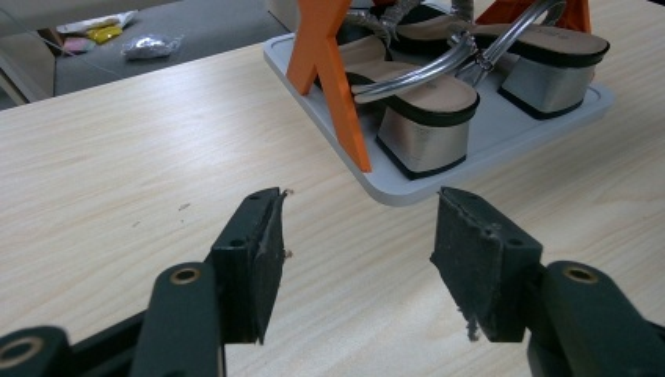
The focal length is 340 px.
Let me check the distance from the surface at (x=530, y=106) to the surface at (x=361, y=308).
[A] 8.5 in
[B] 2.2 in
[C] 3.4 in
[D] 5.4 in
A
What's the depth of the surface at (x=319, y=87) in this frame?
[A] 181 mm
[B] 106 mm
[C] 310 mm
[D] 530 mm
C
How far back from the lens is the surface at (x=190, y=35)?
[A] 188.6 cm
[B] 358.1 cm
A
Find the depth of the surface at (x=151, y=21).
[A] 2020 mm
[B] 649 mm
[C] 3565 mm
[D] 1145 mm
A
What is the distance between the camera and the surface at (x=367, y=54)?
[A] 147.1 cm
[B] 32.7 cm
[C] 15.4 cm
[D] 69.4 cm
B
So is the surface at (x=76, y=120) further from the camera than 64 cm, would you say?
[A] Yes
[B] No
B
